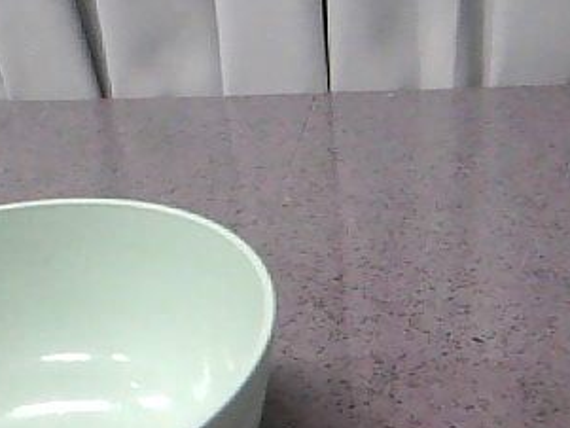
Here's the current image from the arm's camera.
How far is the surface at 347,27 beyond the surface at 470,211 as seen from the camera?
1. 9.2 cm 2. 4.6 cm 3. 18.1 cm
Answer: 3
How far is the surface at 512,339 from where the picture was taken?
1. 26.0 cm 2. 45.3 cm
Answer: 2
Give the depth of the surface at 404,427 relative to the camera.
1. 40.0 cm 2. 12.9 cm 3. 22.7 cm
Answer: 1
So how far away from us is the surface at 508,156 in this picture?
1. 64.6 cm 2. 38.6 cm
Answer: 1
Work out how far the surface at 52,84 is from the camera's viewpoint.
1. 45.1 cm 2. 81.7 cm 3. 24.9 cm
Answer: 2
